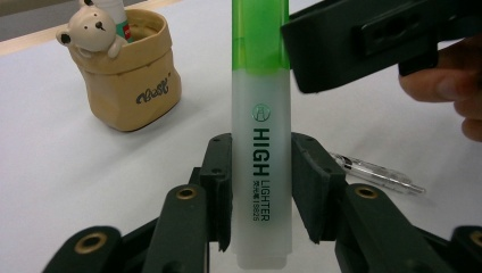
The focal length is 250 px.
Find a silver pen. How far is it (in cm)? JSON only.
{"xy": [389, 179], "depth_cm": 18.5}
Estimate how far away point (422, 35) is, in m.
0.072
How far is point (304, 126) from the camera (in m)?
0.233
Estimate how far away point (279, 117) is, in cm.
8.4
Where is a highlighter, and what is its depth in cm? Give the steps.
Position in the image: (262, 110)
Edge pixels: (232, 134), (290, 134)
Span in pixels = 290 − 232 = 58 px
True span ≈ 2.0 cm
Depth = focal length × true span ÷ span in pixels = 250 × 2.0 ÷ 58 = 8.6 cm
